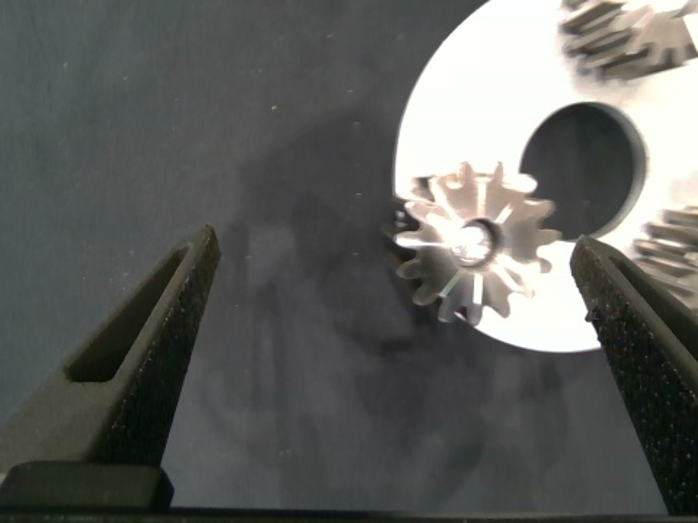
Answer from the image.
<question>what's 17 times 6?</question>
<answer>it's 102</answer>
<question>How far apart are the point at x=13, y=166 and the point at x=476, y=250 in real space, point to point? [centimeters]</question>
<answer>15.7</answer>
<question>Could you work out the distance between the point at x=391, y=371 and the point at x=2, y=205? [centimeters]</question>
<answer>15.2</answer>
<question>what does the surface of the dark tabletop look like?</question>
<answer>it's mostly plain and dark, with tiny pale specks scattered over it.</answer>
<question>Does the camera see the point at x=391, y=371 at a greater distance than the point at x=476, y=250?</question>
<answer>yes</answer>
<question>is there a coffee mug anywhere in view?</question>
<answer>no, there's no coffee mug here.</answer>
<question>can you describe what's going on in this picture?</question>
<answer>a gripper with two dark fingers is over a dark surface, looking down at a shiny round plate with a big hole in it. a few metal gears sit on or around the plate, and one of them is between the fingers. part of the plate is cut off by the edge of the photo.</answer>
